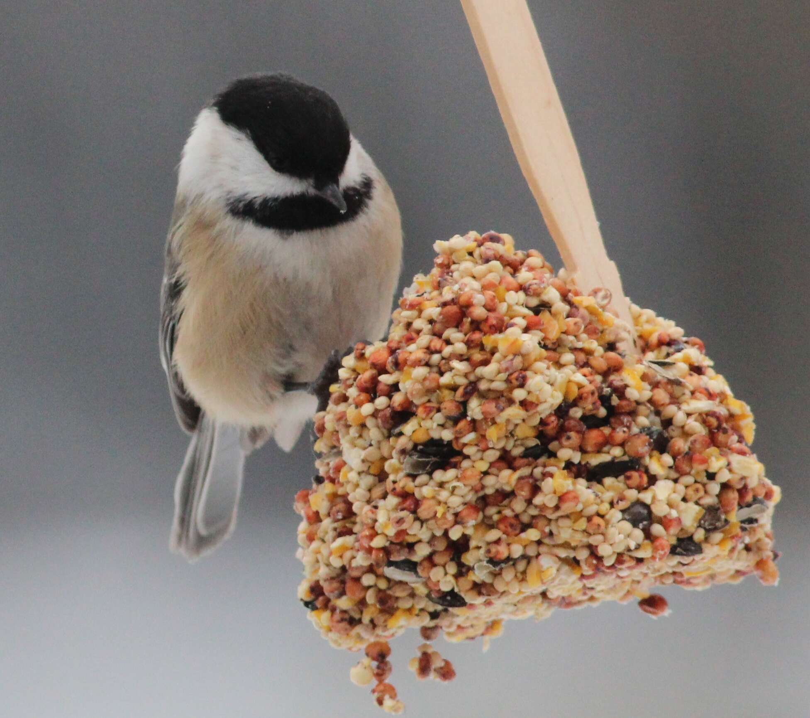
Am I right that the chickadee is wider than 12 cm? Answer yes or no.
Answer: No
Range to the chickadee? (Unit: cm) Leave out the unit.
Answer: 33.1
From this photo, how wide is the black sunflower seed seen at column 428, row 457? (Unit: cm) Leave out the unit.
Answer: 0.6
